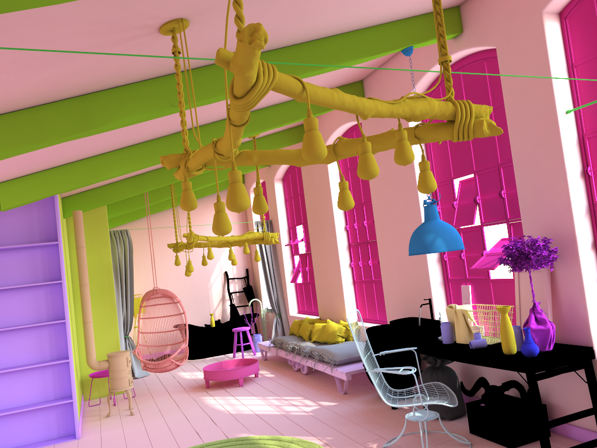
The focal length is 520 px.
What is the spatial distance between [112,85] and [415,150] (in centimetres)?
364

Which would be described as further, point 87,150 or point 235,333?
point 235,333

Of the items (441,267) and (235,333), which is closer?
(441,267)

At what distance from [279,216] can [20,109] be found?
7.26 m

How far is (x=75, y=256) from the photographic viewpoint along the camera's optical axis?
828 cm

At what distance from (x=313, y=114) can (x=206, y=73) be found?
2.77m

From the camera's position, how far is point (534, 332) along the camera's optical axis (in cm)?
415

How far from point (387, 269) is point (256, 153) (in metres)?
4.16

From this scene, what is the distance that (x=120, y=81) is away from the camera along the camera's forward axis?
383 cm

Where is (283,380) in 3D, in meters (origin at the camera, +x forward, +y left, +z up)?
(7.90, 0.24, -2.29)

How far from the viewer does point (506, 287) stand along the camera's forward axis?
17.2ft

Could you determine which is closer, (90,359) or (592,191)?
(592,191)

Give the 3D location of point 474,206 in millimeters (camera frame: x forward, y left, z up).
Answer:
(5524, -1878, 248)

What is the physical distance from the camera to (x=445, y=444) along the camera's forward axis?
4.58 m

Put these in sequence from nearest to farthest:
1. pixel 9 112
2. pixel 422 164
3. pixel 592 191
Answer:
pixel 422 164, pixel 9 112, pixel 592 191

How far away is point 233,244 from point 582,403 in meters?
5.48

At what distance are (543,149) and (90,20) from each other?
363 cm

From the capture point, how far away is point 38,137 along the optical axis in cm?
366

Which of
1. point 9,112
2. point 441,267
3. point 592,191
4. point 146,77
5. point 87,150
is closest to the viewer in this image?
point 9,112

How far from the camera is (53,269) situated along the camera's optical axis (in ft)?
20.9

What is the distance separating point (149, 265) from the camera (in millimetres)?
11829

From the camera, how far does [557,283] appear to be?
441 centimetres

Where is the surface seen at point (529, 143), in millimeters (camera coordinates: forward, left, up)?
(4551, -2035, 763)
